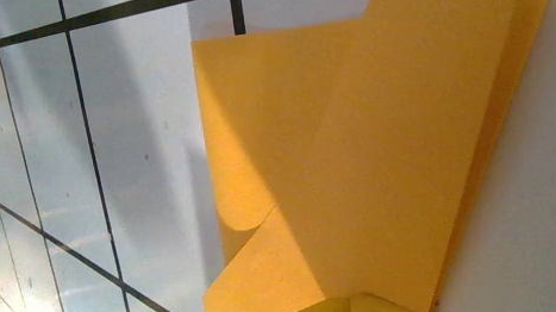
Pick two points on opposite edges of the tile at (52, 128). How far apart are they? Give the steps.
True size ≈ 9.4 cm
Edge pixels: (31, 42), (83, 253)
Apparent size = √((83 - 31)² + (253 - 42)²) = 217 px
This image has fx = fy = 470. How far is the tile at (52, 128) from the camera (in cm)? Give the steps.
Depth = focal length · true size / apparent size = 470 · 9.4 / 217 = 20.4 cm
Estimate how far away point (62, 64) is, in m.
0.174
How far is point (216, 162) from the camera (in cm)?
11.2
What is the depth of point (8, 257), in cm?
33.5
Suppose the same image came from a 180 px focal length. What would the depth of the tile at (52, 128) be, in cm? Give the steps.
Depth = focal length · true size / apparent size = 180 · 9.4 / 217 = 7.8 cm
